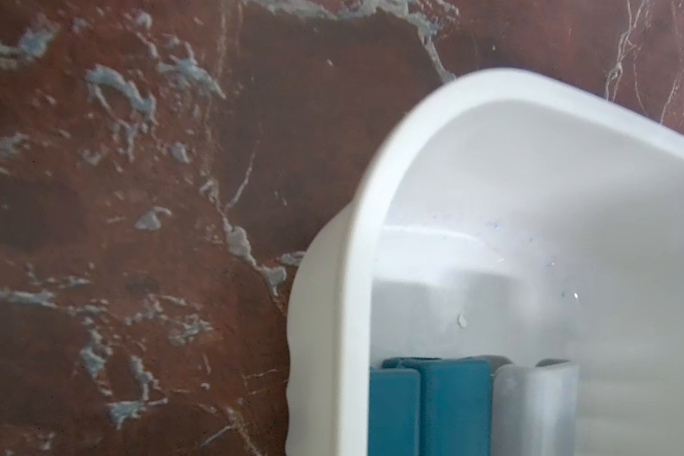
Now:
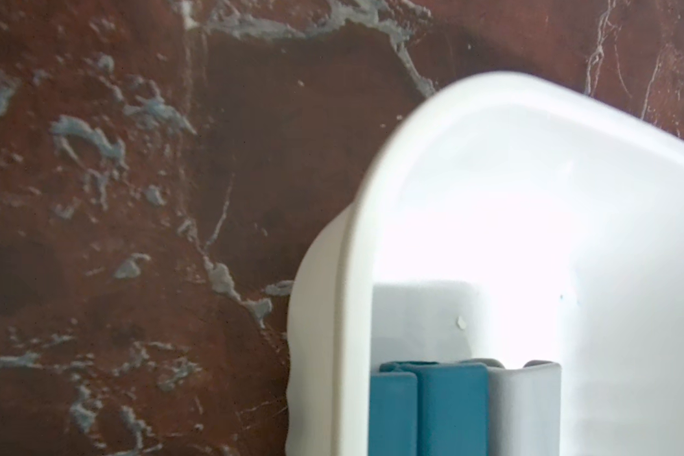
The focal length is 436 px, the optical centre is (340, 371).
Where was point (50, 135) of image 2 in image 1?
[84, 82]
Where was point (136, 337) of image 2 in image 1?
[151, 289]
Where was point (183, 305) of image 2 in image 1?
[200, 263]
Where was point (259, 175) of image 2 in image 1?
[283, 146]
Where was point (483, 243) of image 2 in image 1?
[497, 238]
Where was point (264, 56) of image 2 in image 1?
[297, 32]
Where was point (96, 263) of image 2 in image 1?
[118, 211]
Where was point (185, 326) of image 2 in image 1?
[200, 284]
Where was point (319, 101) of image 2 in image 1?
[346, 82]
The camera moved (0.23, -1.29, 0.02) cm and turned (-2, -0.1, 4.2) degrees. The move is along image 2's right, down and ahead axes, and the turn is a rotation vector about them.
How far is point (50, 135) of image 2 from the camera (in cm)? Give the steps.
Match in image 1: (84, 82)
Lens distortion: small, but non-square pixels can throw off triangulation
Estimated depth ≈ 10.9 cm
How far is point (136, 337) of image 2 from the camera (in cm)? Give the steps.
Match in image 1: (151, 289)
Lens distortion: small
Without the rotation = (151, 289) rotated by (2, 0.1, -4.2) degrees = (145, 287)
Disparity in y = 287 - 337 = -50 px
Pixels from centre = 287 - 371 = -84 px
Depth = (focal length * move down - pixels from centre * move ahead) / disparity = (436 * (-1.29) - (-84) * 0.02) / (-50) = (-562.44 - (-1.68)) / (-50) = -560.76 / (-50) = 11.2 cm
